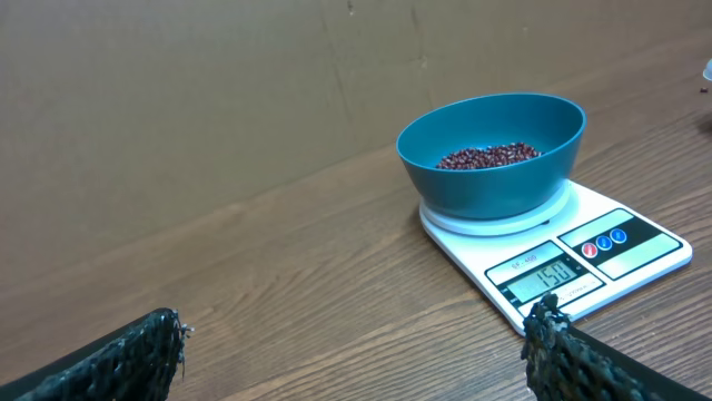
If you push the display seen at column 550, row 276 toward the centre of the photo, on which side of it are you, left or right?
Right
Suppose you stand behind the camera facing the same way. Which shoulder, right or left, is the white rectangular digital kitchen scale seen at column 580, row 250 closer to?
Right
